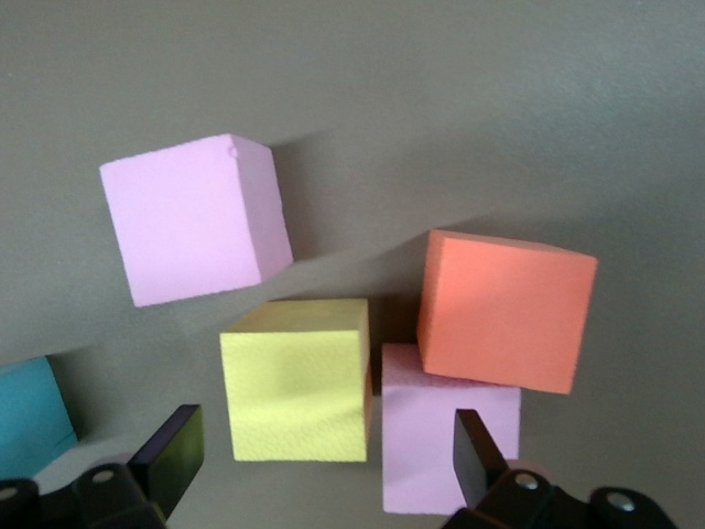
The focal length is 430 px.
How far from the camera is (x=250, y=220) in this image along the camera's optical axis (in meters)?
0.181

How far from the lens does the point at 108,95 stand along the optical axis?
0.234 meters

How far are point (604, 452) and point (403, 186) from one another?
19.3cm

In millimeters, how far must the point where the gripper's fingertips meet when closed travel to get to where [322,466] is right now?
113

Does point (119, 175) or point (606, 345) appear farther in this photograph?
point (606, 345)

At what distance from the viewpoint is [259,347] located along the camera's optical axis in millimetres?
183

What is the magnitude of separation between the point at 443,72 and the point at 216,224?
0.139 meters

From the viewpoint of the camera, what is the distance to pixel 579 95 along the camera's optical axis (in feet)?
0.713

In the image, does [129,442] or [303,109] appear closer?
[303,109]

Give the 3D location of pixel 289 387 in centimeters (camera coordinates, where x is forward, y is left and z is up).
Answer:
(18.5, 2.9, -5.1)

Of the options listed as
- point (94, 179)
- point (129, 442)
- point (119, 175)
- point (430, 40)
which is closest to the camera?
point (119, 175)

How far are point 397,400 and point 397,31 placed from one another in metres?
0.183

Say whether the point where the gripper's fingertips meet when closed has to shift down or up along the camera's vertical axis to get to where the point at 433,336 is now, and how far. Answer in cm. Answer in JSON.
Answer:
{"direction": "up", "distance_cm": 3.4}

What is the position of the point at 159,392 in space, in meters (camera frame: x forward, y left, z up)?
(0.260, 0.120, -0.076)

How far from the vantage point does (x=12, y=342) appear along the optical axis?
261 millimetres

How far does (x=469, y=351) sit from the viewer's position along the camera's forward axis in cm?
18.1

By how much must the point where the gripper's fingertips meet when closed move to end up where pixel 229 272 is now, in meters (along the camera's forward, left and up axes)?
(0.018, 0.043, 0.061)

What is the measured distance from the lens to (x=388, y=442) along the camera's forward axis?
189 mm

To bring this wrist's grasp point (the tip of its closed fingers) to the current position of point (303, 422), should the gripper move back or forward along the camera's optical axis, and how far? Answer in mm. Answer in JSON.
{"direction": "forward", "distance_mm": 23}

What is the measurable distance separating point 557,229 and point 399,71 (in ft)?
0.390

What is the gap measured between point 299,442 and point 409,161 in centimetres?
15.0

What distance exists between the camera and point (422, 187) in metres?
0.230

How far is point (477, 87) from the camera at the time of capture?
0.722 feet

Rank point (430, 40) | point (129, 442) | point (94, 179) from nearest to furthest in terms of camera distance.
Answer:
point (430, 40) < point (94, 179) < point (129, 442)

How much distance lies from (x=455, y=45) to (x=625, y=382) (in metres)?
0.207

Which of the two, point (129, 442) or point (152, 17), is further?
point (129, 442)

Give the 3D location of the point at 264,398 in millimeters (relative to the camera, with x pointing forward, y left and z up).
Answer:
(187, 40, -56)
